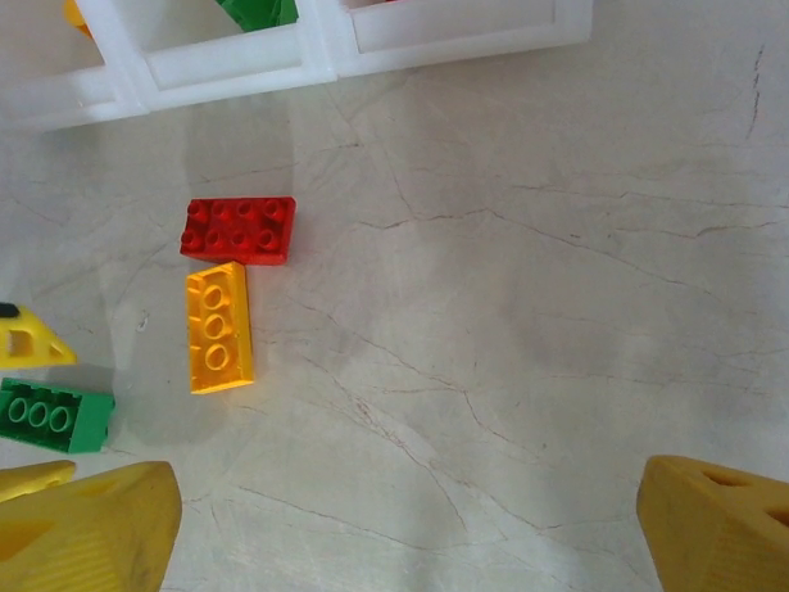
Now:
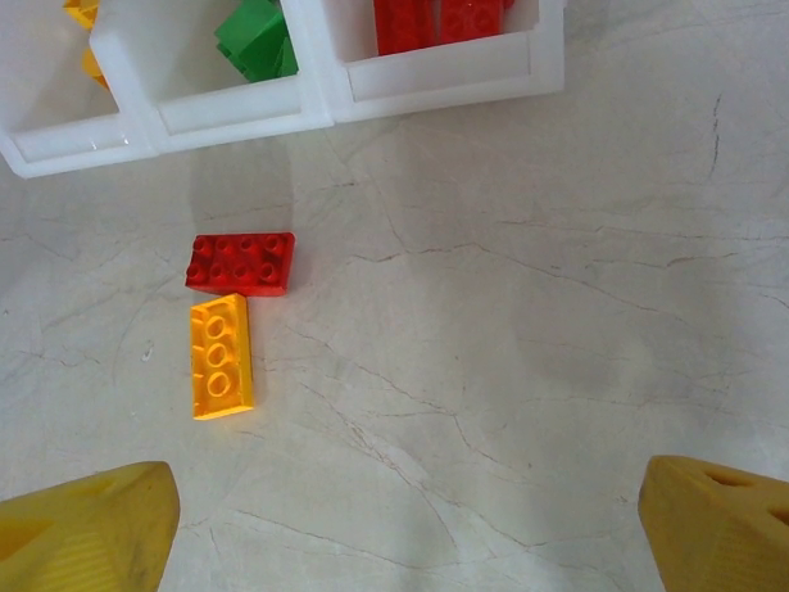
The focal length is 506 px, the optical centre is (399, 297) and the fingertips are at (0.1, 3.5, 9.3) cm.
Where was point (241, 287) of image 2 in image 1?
[239, 254]
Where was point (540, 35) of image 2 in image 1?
out of view
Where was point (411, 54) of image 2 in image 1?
out of view
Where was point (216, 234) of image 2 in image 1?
[212, 198]
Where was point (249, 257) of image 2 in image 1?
[247, 223]
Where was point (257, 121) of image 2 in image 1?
[254, 75]
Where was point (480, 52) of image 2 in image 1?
out of view
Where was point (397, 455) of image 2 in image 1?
[404, 432]
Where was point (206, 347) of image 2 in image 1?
[204, 318]
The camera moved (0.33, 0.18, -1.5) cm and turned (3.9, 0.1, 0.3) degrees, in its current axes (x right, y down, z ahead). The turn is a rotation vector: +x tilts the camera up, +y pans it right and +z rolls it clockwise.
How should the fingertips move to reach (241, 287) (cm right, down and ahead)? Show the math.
Same point in image 1: (239, 254)
Lens distortion: small
Without the rotation = (239, 254) rotated by (-3.9, -0.1, -0.3) degrees = (238, 289)
Parallax in x = 238 - 241 = -3 px, too small to triangulate
Depth ≈ 27.3 cm
Right of the camera = (x - centre x) · depth / focal length = (241 - 399) · 27.3 / 506 = -8.5 cm
Down from the camera = (y - centre y) · depth / focal length = (287 - 297) · 27.3 / 506 = -0.5 cm
Offset = (right, down, depth) - fingertips = (-8.5, -0.5, 27.3) - (0.1, 3.5, 9.3) = (-8.6, -4.0, 18.0) cm
Between the fingers? no
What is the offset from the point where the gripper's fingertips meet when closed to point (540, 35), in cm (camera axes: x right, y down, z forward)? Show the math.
Same point in image 1: out of view, so can't triangulate
Depth ≈ 22.8 cm
Right of the camera = (x - centre x) · depth / focal length = (540 - 399) · 22.8 / 506 = 6.4 cm
Down from the camera = (y - centre y) · depth / focal length = (35 - 297) · 22.8 / 506 = -11.8 cm
Offset = (right, down, depth) - fingertips = (6.4, -11.8, 22.8) - (0.1, 3.5, 9.3) = (6.3, -15.3, 13.5) cm
Between the fingers? no
